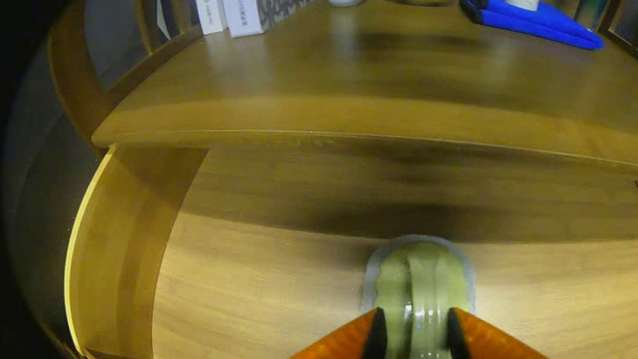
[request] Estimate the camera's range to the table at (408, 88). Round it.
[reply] In this image, the depth of the table at (408, 88) is roughly 14 centimeters.
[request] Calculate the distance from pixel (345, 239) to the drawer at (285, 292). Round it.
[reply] The distance of pixel (345, 239) from the drawer at (285, 292) is about 6 centimeters.
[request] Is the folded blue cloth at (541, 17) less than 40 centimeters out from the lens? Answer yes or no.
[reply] Yes.
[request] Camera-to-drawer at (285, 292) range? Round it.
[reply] The distance between the lens and the drawer at (285, 292) is 19 centimeters.
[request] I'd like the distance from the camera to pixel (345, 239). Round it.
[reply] Pixel (345, 239) sits 21 centimeters from the camera.
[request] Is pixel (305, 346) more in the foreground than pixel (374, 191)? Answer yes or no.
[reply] Yes.
